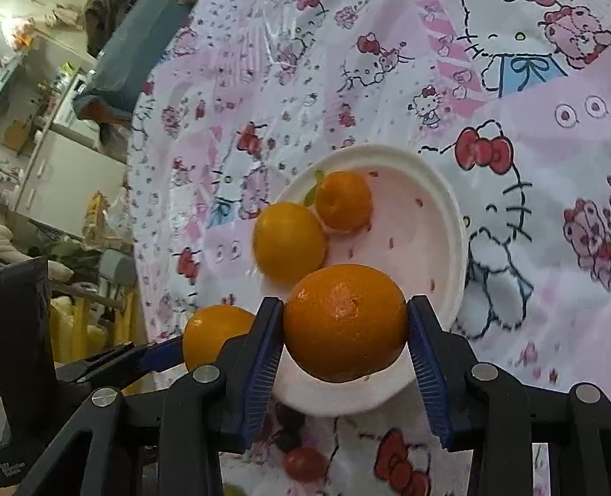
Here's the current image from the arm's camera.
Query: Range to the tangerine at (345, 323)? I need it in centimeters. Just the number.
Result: 10
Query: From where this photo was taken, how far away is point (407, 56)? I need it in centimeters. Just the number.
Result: 27
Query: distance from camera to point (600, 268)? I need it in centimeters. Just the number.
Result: 14
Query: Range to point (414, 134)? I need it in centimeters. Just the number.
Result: 25
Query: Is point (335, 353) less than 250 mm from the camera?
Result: yes
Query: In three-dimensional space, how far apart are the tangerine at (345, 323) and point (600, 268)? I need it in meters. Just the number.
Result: 0.15
